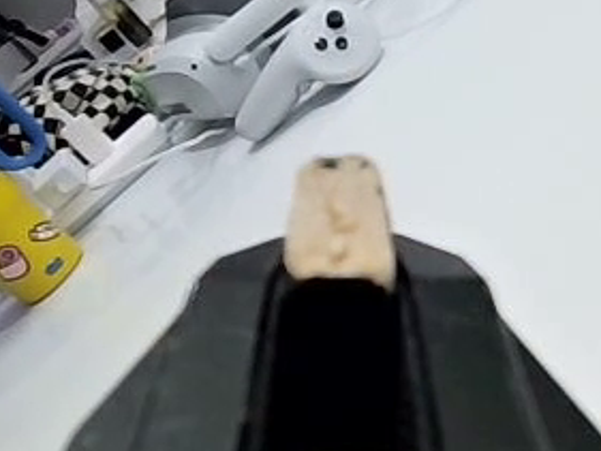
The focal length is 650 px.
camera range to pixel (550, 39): 324 mm
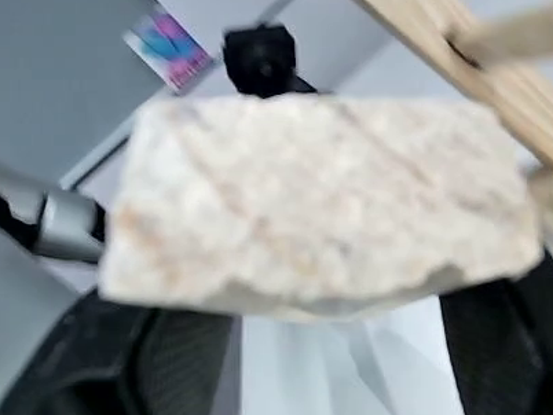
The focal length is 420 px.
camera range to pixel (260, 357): 377 mm
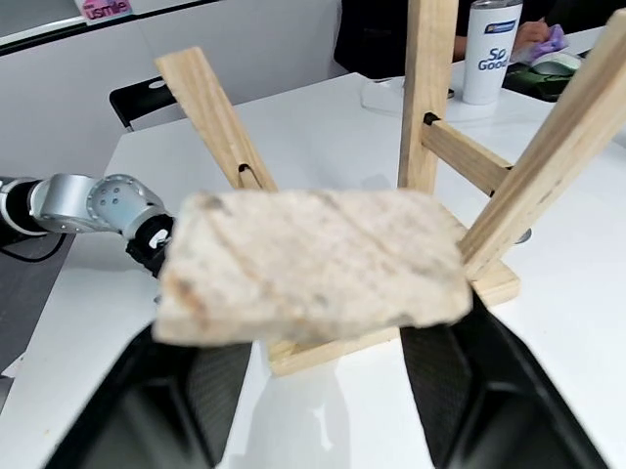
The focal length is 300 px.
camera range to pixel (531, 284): 287 mm
